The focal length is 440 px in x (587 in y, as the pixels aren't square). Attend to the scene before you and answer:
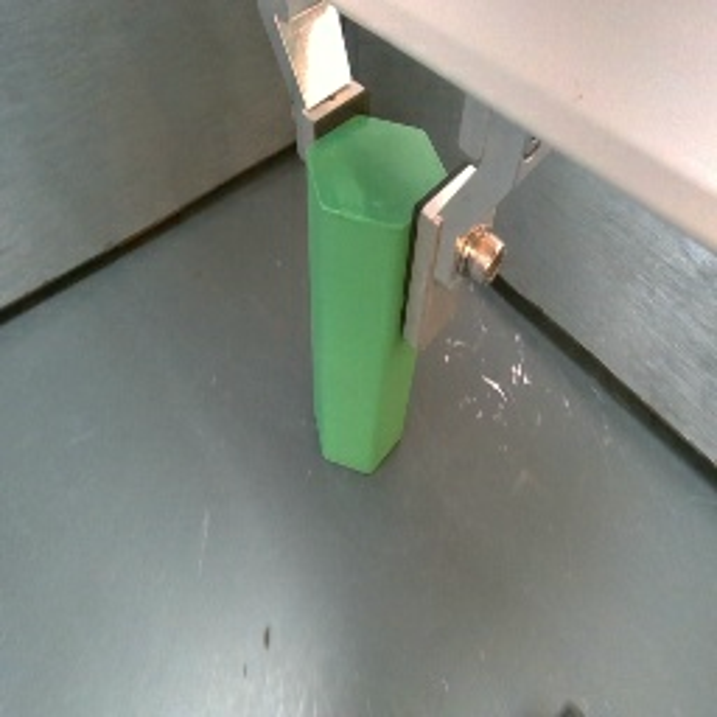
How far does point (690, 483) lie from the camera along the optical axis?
0.194 m

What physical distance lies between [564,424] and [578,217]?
78 millimetres

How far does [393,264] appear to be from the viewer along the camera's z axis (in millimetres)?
118

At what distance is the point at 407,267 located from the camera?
0.121 meters

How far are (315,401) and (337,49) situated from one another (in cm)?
10.0

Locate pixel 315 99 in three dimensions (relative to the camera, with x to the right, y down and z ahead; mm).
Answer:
(-10, -58, 129)

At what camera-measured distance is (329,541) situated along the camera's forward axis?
17.5cm

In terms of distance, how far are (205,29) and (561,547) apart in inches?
10.82

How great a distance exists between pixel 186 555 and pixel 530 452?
0.150 m

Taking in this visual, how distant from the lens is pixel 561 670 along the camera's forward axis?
15.6 centimetres

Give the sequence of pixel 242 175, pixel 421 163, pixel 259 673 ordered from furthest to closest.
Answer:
pixel 242 175, pixel 259 673, pixel 421 163

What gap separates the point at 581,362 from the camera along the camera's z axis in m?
0.220

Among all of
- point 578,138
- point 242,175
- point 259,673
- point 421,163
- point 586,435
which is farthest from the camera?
point 242,175

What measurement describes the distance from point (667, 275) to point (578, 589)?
11.4cm

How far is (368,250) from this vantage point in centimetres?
11.8

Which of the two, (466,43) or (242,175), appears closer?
(466,43)

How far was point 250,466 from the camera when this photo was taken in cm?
18.8

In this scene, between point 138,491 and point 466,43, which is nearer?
point 466,43

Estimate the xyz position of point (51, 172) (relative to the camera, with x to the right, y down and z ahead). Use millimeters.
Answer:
(-151, -72, 220)

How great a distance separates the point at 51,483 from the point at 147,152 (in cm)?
14.0

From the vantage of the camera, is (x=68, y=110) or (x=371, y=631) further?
(x=68, y=110)

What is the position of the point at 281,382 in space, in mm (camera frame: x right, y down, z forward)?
(-33, 7, 209)

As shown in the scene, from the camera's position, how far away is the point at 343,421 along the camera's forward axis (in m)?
0.170
